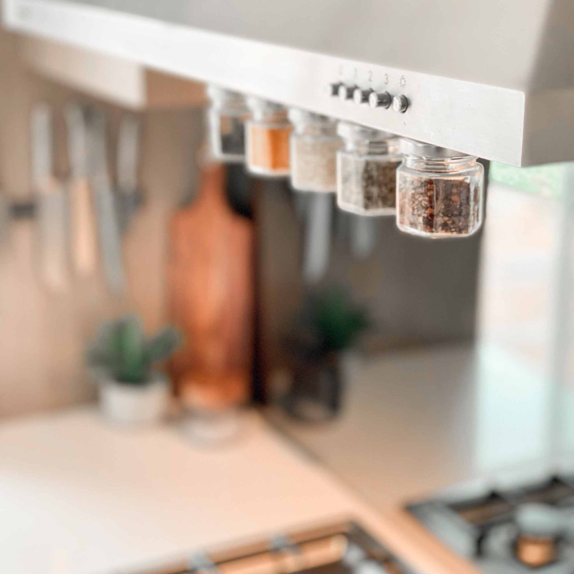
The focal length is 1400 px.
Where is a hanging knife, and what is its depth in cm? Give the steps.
Position in the image: (49, 202)
Edge pixels: (39, 104), (58, 290)
Size in the image = sqrt((58 - 39)**2 + (290 - 104)**2) = 187 px
True size ~ 25.5 cm
Depth = focal length * true size / size in the image = 1400 * 25.5 / 187 = 190.9 cm
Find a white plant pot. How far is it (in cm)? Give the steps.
Position in the image: (134, 401)
Edge pixels: (100, 402), (167, 399)
Size in the image = sqrt((167 - 100)**2 + (402 - 399)**2) = 67 px
True size ~ 9.3 cm
Depth = focal length * true size / size in the image = 1400 * 9.3 / 67 = 194.3 cm
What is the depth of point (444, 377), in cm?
153.1
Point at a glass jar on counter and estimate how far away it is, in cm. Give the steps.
Position in the image: (439, 192)
Edge pixels: (406, 139), (464, 235)
Size in the image = sqrt((464 - 406)**2 + (235 - 139)**2) = 112 px
True size ~ 7.7 cm
Depth = focal length * true size / size in the image = 1400 * 7.7 / 112 = 96.2 cm
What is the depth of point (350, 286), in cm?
170.0
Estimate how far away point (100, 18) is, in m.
1.23
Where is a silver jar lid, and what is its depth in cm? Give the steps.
Position in the image: (427, 149)
Edge pixels: (399, 145), (473, 156)
Size in the image = sqrt((473 - 399)**2 + (156 - 145)**2) = 75 px
True size ~ 5.1 cm
Depth = focal length * true size / size in the image = 1400 * 5.1 / 75 = 95.2 cm
